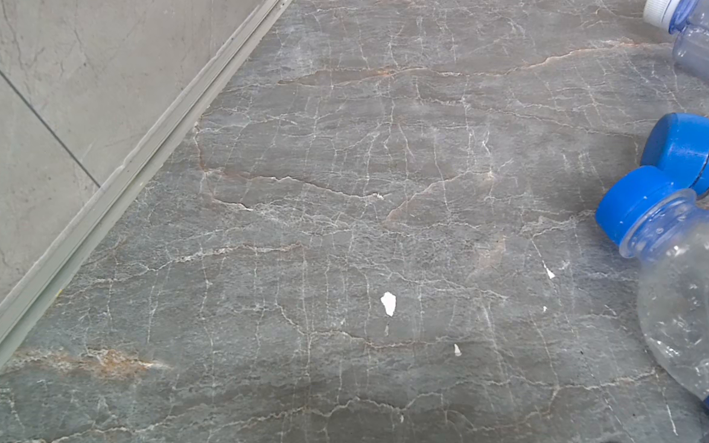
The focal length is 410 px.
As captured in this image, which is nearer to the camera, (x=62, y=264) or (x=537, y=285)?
(x=537, y=285)

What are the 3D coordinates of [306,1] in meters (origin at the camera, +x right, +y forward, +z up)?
(-0.036, 0.341, 0.163)

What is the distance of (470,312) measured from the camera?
163 millimetres

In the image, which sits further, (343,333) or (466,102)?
(466,102)

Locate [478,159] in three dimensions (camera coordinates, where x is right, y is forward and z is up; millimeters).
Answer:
(67, 213, 31)

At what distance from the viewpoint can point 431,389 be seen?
0.483ft

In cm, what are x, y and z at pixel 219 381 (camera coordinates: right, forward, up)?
(-5.2, 16.3, -5.9)

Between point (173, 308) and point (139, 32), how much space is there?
0.753 feet

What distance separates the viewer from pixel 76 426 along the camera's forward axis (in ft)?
0.53

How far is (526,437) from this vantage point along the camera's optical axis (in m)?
0.13

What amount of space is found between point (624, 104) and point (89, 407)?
29.6 centimetres

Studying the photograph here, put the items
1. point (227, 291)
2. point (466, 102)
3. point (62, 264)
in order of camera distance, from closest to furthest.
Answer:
point (227, 291), point (466, 102), point (62, 264)

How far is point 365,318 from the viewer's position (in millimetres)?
169

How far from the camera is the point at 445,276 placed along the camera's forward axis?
17.5 cm

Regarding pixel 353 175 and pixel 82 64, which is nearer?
pixel 353 175

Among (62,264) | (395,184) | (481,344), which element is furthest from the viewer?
(62,264)

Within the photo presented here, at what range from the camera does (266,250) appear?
19.8cm

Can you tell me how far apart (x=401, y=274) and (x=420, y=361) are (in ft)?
0.13

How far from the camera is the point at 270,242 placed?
7.87 inches

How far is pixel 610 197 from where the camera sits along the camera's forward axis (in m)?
0.15

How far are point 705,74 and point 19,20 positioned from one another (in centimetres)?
39.4

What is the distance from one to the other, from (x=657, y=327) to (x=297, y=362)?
13.5 centimetres

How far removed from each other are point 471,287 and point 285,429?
3.57 inches
